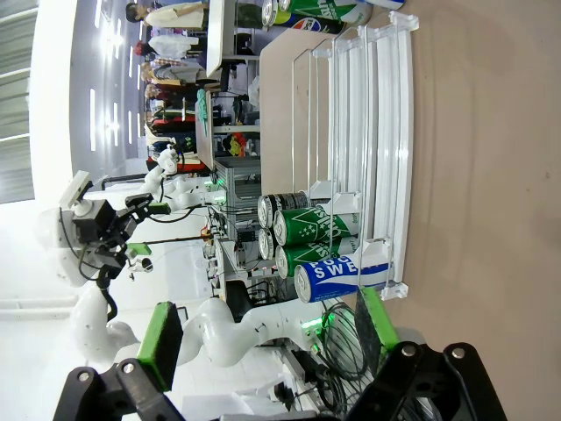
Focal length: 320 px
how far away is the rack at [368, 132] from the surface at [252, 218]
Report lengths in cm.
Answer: ~245.2 centimetres
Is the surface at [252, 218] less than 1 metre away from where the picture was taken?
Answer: No
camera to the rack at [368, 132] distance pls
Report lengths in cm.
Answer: ~45.0 centimetres
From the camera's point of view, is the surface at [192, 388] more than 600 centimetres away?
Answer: No
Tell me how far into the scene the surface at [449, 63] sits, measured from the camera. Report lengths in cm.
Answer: ~29.5 centimetres
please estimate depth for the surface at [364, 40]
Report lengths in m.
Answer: ~0.398 metres
